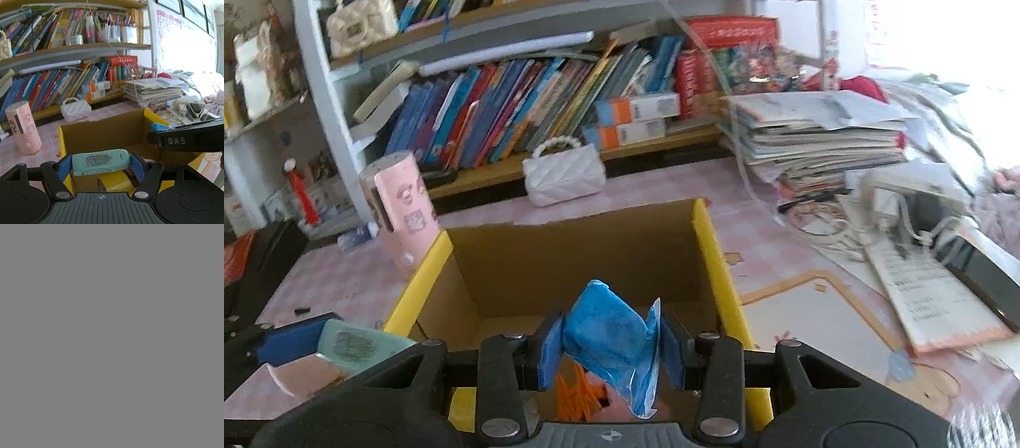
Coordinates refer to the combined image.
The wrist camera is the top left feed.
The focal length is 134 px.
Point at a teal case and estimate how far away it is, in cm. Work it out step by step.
Pixel: (100, 162)
Edges: (72, 166), (130, 158)
Apparent size = √((130 - 72)² + (166 - 158)²) = 59 px
True size ≈ 5.8 cm
Distance from the camera = focal length × true size / apparent size = 134 × 5.8 / 59 = 13.2 cm
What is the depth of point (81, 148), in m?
0.342
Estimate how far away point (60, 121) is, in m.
0.586
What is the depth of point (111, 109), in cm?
66.2
